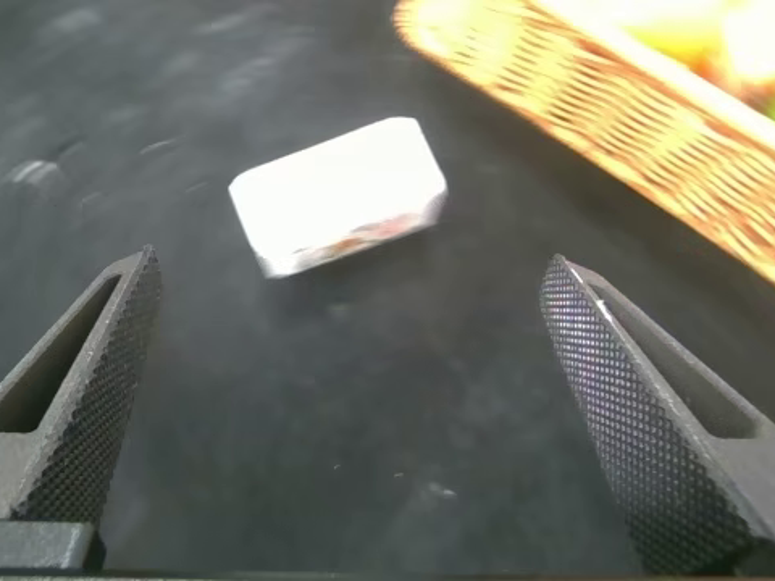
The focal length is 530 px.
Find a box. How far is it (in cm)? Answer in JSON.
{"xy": [339, 192], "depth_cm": 22.9}
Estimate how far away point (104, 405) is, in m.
0.094
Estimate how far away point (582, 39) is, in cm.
22.1
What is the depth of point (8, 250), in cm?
26.8
